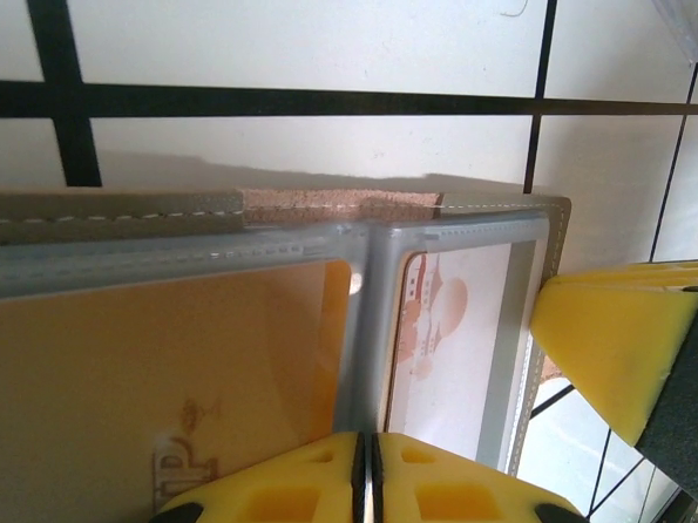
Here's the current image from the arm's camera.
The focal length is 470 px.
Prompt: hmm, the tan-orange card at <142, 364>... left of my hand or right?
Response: Left

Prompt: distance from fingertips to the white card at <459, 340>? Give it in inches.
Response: Roughly 1.3 in

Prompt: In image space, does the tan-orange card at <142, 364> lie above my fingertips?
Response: Yes

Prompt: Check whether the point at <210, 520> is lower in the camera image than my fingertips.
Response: Yes

